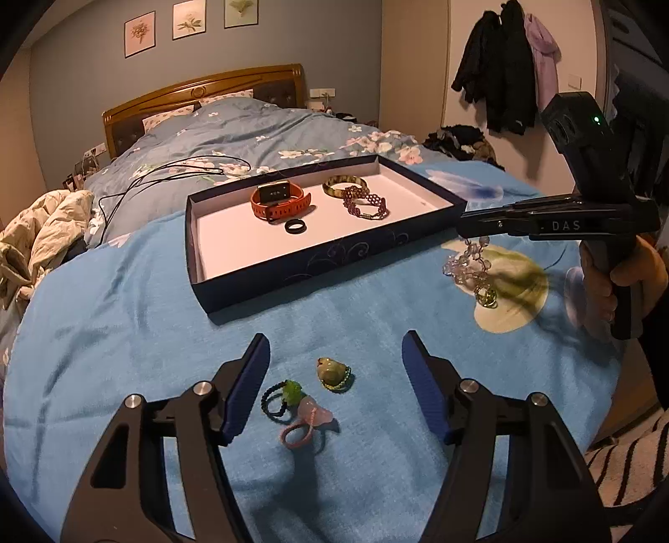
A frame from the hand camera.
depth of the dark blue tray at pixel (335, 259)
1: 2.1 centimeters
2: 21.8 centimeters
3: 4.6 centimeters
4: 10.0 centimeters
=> 2
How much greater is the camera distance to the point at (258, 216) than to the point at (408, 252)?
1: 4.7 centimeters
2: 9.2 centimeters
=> 1
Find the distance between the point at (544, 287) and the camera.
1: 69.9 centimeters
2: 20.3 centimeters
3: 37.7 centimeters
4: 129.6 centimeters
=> 2
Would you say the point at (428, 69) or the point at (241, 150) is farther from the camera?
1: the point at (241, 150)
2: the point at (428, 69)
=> 2
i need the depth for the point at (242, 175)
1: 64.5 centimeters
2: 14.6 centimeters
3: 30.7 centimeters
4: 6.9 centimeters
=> 1
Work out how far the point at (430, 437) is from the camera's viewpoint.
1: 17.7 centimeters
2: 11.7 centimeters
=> 2
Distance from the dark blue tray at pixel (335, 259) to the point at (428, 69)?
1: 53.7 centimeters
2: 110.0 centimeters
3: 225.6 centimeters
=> 3
